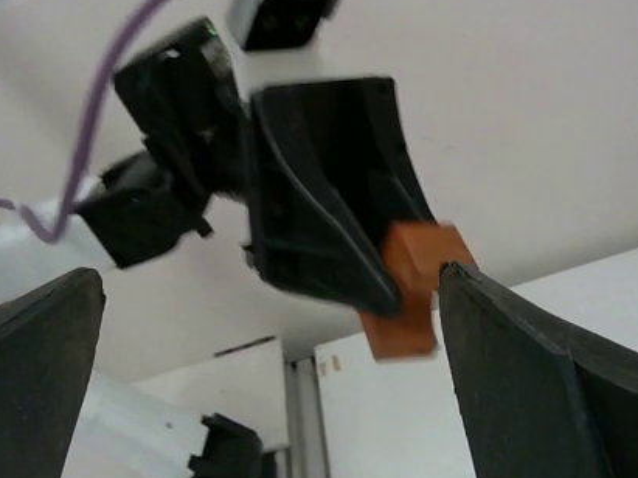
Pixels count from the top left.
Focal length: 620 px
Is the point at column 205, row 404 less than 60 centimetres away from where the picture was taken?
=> no
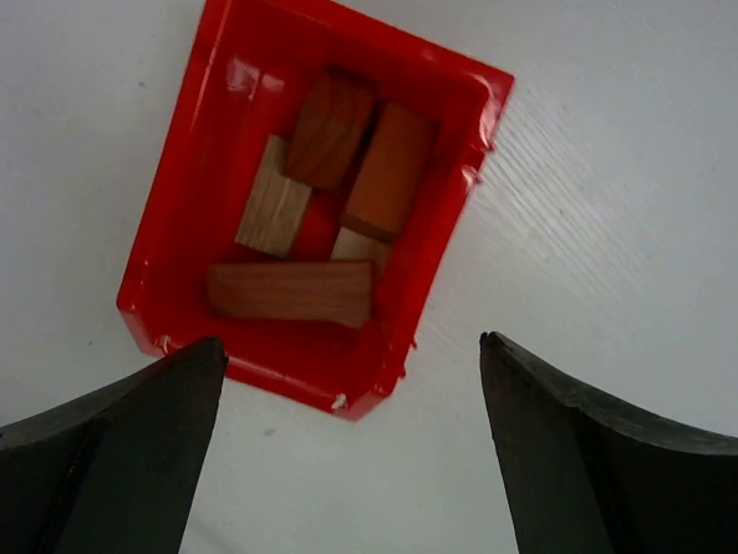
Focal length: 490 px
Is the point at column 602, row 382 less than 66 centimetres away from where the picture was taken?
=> yes
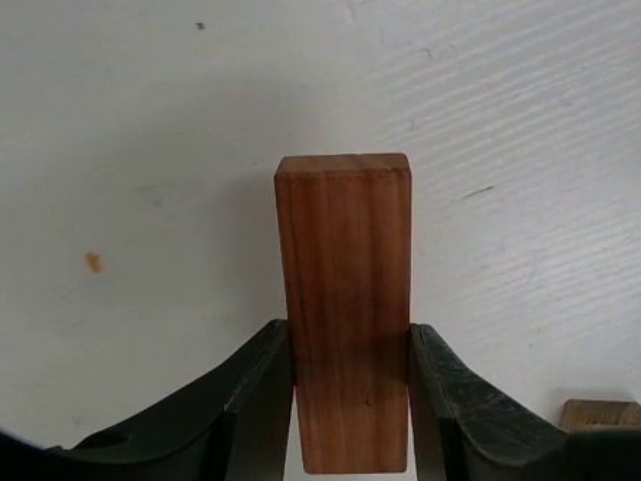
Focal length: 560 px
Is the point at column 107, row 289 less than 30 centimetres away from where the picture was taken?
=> yes
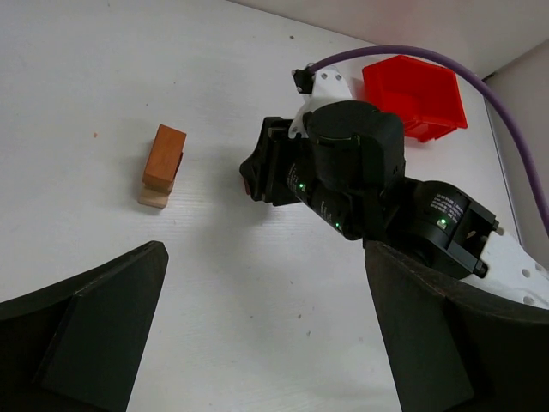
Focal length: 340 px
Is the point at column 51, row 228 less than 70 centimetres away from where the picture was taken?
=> yes
